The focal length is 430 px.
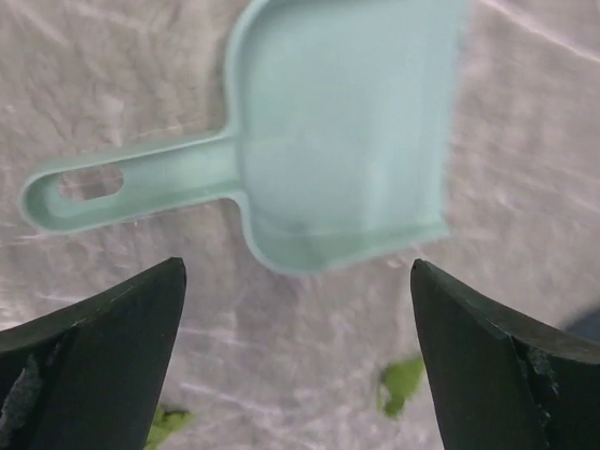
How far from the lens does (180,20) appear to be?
175mm

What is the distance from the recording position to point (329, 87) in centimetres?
20.5

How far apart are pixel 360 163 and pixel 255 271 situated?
8.6cm

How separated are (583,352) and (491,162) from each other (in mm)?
207

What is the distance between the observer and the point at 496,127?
244mm

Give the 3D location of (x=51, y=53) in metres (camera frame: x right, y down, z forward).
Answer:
(-0.099, -0.068, 0.169)

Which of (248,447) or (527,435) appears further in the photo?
(248,447)

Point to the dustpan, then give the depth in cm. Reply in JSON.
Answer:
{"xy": [351, 125], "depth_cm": 21.8}

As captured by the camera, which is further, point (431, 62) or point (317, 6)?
point (431, 62)

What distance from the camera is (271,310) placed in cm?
26.4

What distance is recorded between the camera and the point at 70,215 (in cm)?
16.6

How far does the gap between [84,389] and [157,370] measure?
1.56 inches

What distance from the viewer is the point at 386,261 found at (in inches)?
10.65

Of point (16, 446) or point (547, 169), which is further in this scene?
point (547, 169)

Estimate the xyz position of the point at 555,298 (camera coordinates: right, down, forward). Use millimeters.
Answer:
(211, 61, 342)

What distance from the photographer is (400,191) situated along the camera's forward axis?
0.247 metres

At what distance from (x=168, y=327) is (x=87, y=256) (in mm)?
105

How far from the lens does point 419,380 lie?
322 millimetres
